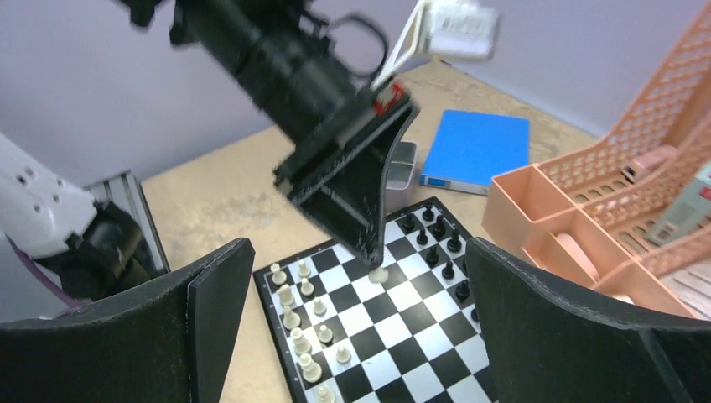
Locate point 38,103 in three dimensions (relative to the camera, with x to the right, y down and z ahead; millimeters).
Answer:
(-482, -155, 536)

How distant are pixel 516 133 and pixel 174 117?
61.7 centimetres

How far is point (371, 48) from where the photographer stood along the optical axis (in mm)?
796

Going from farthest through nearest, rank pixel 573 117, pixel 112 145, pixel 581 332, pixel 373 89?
pixel 573 117 > pixel 112 145 > pixel 373 89 > pixel 581 332

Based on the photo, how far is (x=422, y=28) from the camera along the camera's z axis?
0.194m

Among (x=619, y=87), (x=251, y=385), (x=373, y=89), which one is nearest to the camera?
(x=373, y=89)

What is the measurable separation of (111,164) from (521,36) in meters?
0.796

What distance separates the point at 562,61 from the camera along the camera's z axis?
64.8cm

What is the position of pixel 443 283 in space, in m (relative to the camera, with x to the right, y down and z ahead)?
(0.099, 0.091, 0.441)

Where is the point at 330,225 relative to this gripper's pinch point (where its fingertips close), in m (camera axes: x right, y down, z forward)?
(-0.020, -0.003, 0.100)

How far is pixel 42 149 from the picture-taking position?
0.573 metres

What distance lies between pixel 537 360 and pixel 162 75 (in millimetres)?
692

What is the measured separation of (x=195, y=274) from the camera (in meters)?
0.102

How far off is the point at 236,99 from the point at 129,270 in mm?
400

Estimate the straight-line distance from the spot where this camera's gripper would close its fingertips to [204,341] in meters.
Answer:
0.067

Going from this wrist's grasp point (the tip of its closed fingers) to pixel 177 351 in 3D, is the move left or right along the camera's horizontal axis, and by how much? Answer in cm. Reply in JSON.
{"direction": "left", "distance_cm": 4.4}

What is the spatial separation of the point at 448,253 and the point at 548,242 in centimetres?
11.9

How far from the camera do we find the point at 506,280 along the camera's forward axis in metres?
0.108

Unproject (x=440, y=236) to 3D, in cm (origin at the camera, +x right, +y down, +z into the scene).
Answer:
(10.5, 3.9, 49.1)

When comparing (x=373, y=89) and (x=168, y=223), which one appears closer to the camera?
(x=373, y=89)

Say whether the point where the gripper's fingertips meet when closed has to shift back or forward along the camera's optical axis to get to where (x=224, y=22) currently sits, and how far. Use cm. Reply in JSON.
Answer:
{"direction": "forward", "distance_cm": 5.0}

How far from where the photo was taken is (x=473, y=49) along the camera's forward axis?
0.196 m

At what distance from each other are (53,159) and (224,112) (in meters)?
0.284

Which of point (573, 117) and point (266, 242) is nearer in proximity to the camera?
point (266, 242)

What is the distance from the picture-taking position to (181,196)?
0.614 m

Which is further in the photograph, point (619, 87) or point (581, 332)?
point (619, 87)

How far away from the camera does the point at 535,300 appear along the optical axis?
0.090m
